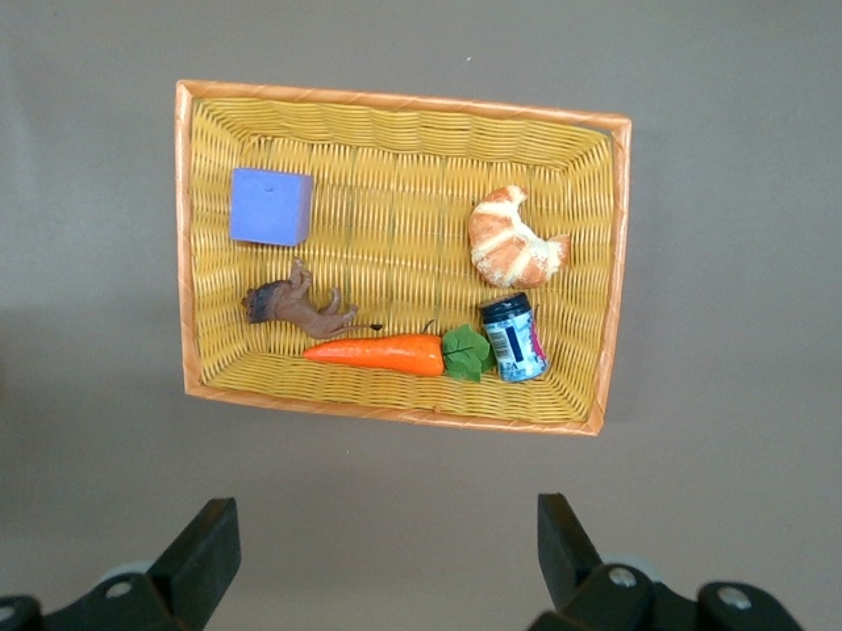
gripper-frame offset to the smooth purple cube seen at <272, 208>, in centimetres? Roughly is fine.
12 centimetres to the left, 12 centimetres up and 30 centimetres forward
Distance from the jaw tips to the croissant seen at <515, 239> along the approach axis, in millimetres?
~313 millimetres
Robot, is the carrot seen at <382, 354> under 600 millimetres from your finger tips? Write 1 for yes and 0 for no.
1
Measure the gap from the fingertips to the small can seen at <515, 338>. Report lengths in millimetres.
~328 millimetres
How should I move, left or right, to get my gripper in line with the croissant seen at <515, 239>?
Right
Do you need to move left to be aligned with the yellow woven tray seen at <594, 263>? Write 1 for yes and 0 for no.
0
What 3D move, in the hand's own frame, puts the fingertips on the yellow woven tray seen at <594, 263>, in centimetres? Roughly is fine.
17 centimetres to the right, 7 centimetres up and 32 centimetres forward
